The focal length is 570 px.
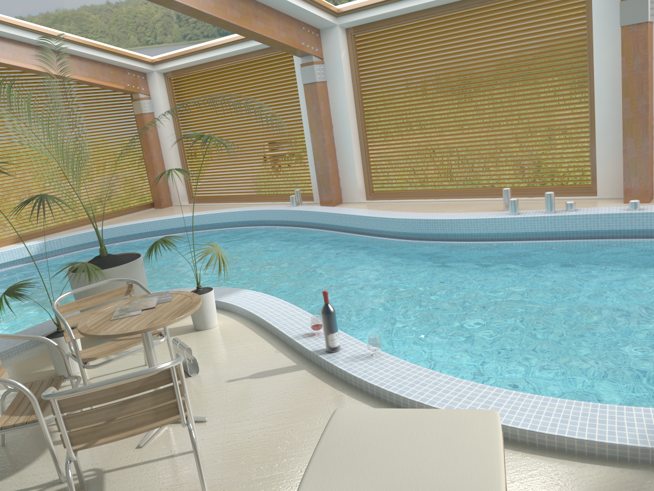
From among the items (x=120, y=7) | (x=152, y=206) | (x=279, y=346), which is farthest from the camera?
(x=120, y=7)

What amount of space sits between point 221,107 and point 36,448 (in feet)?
32.5

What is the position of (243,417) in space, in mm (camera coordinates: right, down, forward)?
(-498, 1029, 3386)

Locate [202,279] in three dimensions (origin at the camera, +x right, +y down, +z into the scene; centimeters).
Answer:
(-167, 45, 761)

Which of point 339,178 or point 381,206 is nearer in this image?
point 381,206

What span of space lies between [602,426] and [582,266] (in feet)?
11.9

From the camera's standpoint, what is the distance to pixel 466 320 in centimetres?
501

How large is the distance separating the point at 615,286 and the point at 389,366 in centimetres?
291

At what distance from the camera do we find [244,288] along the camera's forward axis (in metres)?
6.94

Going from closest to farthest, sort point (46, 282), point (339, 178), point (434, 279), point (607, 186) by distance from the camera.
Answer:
point (434, 279)
point (607, 186)
point (46, 282)
point (339, 178)

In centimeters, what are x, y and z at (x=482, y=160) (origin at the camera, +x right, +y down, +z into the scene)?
(458, -249, 1667)

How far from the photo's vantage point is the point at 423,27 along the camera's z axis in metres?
9.18

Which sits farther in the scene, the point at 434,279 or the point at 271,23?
the point at 271,23

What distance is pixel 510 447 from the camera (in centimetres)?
276

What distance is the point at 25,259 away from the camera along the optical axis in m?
10.4

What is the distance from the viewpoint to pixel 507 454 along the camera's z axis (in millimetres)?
2712

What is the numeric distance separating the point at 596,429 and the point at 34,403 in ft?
9.07

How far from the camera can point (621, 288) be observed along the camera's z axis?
5.26 meters

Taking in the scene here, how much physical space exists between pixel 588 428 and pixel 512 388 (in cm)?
110

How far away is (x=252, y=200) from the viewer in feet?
39.9

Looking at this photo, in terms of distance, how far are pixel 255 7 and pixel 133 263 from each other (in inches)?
204

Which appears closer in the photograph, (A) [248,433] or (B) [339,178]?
(A) [248,433]

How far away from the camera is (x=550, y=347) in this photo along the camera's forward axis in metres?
4.29
